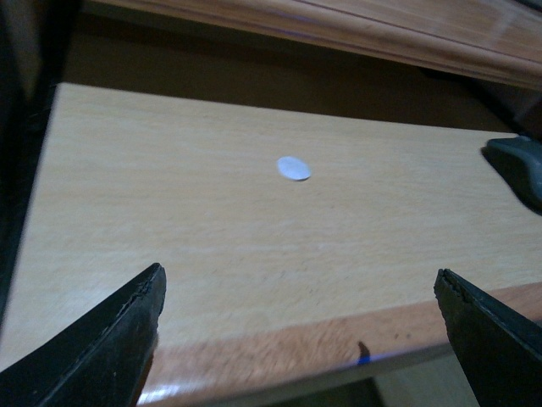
Operator: how far away is the mouse from the camera in this shot
[A] 184 millimeters
[B] 592 millimeters
[C] 330 millimeters
Robot: C
Operator: The mouse, left or right of the fingertips, and how much?
[A] left 232 millimeters
[B] right 232 millimeters
Robot: B
